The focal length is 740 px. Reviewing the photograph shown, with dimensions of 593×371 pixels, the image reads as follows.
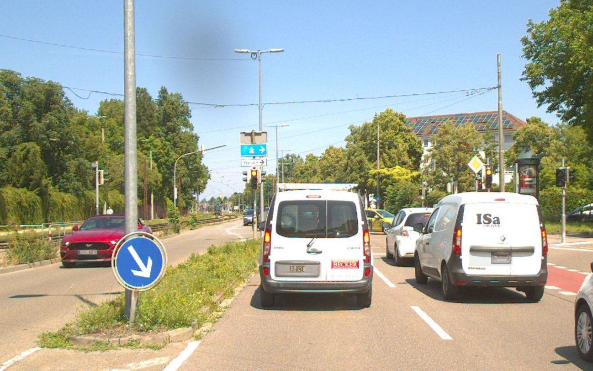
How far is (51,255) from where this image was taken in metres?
22.4

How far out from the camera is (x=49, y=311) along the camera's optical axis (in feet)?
37.9

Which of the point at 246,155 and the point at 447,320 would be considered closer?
the point at 447,320

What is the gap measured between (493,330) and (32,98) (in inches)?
2828

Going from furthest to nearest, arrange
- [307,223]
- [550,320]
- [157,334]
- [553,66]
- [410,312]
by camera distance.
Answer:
[553,66] → [307,223] → [410,312] → [550,320] → [157,334]

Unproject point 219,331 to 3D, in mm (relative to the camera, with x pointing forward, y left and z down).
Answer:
(9283, 956, 1743)

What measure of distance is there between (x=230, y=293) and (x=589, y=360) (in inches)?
266

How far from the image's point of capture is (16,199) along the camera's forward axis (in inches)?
2271

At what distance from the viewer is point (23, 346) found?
836cm

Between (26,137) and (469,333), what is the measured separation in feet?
231

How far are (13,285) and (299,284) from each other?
7866mm

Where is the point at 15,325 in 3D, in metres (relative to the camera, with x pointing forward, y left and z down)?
(10.07, 3.76, 1.79)

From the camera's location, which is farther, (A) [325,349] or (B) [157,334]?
(B) [157,334]

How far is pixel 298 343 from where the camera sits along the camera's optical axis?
27.4 feet

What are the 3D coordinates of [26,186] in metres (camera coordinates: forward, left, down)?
(62.73, 22.40, 0.12)

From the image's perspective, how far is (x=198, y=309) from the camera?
996cm

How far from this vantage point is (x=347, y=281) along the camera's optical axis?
1107cm

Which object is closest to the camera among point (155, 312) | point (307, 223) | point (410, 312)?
point (155, 312)

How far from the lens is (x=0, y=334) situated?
9436mm

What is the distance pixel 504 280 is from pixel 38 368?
296 inches

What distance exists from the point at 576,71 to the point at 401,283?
1284 inches

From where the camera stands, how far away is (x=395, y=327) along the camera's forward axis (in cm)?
942

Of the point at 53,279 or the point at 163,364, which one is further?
the point at 53,279
